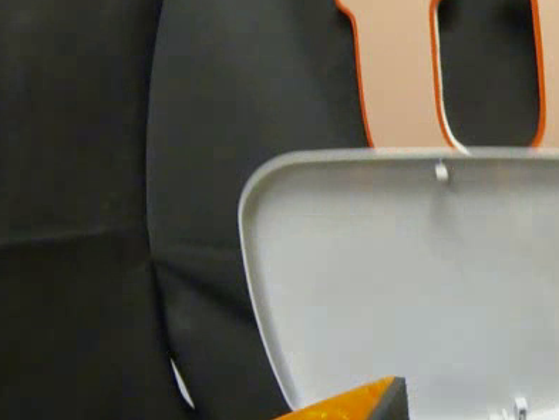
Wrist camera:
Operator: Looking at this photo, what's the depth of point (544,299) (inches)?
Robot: 8.5
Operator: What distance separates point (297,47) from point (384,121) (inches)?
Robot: 6.6
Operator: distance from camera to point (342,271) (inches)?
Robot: 9.4
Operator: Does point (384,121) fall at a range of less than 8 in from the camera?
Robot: no
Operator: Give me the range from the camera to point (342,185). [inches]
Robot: 8.7
